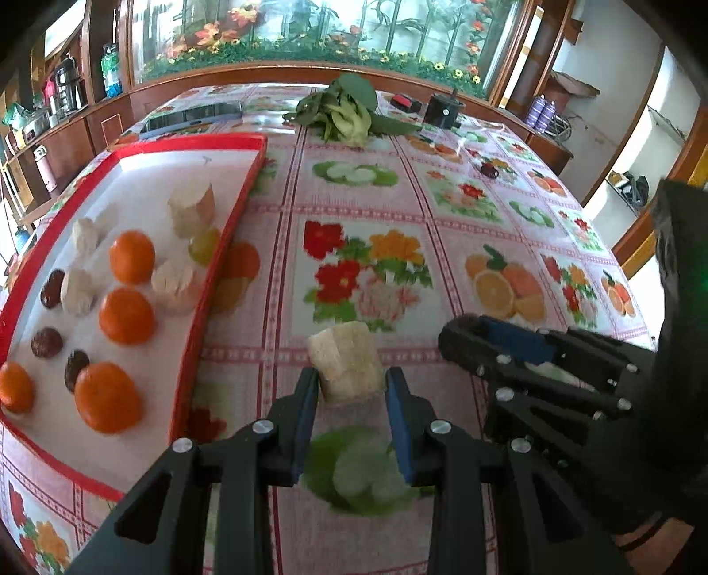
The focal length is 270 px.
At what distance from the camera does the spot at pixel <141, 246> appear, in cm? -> About 13 cm.
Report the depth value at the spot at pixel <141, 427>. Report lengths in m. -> About 0.10 m.
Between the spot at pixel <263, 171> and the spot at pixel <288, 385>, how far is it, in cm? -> About 20 cm.
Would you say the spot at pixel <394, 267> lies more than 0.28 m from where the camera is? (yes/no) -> No.
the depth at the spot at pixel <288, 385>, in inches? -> About 5 in.
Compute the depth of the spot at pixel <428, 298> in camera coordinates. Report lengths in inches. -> About 7 in.
